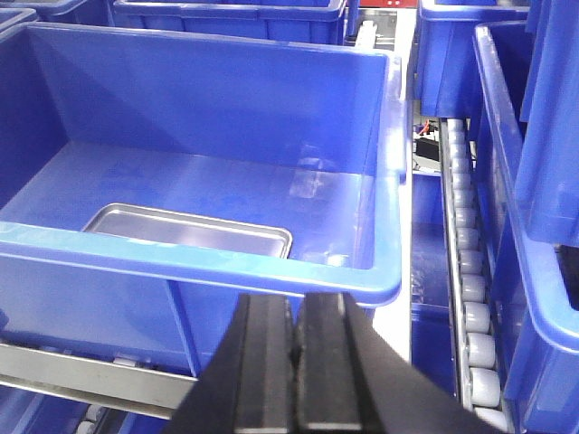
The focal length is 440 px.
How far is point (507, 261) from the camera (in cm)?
39.7
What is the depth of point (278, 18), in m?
0.686
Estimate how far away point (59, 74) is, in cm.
59.0
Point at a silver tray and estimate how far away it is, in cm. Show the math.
Position in the image: (181, 231)
Endpoints: (94, 216), (290, 246)
Size in pixels = √((290 - 94)² + (246 - 216)²) = 198 px
Physical size ≈ 23.6 cm
Depth = focal length × physical size / size in pixels = 440 × 23.6 / 198 = 52.4 cm
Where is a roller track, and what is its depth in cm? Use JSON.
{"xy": [470, 298], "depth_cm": 45.7}
